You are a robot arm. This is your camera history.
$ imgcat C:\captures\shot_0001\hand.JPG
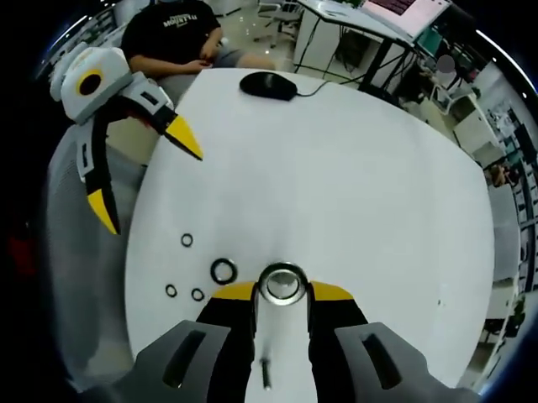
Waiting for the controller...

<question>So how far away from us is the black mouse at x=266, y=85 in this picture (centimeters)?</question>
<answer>27.8</answer>
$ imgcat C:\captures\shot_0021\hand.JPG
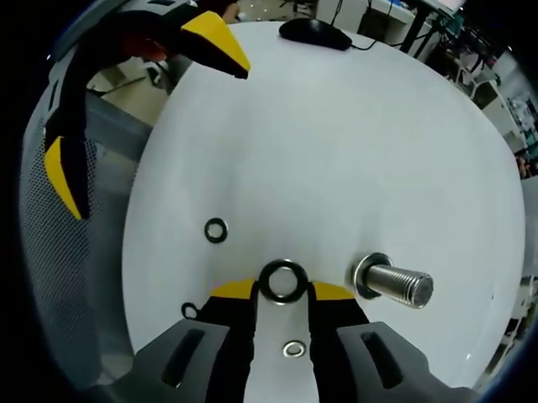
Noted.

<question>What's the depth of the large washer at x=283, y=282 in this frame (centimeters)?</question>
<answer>12.3</answer>
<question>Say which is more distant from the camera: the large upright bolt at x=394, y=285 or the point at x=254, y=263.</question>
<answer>point at x=254, y=263</answer>
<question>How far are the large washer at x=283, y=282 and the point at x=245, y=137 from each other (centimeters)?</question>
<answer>12.2</answer>
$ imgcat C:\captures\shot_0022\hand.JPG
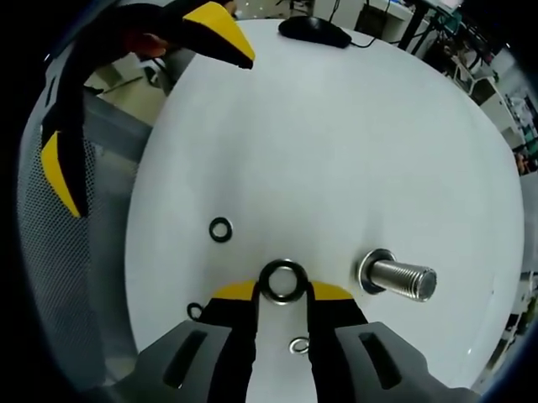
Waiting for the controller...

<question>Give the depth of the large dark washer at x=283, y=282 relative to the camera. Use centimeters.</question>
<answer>12.5</answer>
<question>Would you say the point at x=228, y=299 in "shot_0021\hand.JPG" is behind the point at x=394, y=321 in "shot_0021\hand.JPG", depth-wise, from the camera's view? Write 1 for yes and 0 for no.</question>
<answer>0</answer>
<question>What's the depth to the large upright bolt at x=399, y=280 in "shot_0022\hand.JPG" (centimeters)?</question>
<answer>7.5</answer>
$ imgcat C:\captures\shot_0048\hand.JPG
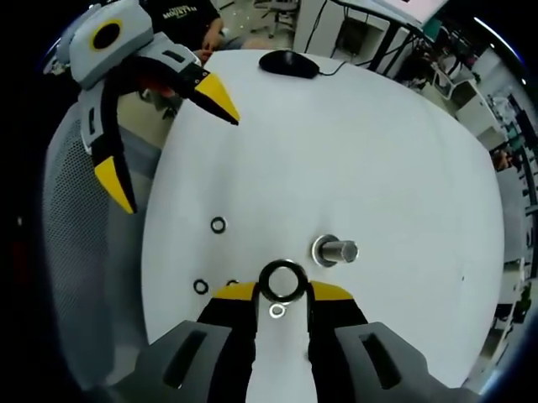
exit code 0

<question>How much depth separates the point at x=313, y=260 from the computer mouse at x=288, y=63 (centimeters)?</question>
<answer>5.1</answer>
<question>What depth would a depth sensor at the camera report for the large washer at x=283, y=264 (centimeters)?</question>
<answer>12.9</answer>
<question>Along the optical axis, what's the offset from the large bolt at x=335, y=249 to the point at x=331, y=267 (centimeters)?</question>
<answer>4.7</answer>
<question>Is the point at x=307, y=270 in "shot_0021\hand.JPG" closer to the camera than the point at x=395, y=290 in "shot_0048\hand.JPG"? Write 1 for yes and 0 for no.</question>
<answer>1</answer>
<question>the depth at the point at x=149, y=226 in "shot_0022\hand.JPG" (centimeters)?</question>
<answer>13.3</answer>
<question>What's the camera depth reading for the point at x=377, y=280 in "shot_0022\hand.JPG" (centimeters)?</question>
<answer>9.9</answer>
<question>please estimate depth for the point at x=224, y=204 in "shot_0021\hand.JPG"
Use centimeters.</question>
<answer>13.5</answer>
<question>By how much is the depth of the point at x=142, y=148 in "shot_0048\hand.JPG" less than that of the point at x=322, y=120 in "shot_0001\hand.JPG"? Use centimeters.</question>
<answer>10.5</answer>
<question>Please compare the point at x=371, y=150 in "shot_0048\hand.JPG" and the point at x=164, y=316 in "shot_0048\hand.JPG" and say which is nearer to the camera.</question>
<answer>point at x=164, y=316 in "shot_0048\hand.JPG"</answer>
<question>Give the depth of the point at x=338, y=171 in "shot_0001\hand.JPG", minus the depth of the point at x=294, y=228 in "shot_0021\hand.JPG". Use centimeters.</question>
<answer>13.2</answer>
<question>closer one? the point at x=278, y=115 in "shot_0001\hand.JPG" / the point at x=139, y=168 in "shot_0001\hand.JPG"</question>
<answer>point at x=139, y=168 in "shot_0001\hand.JPG"</answer>
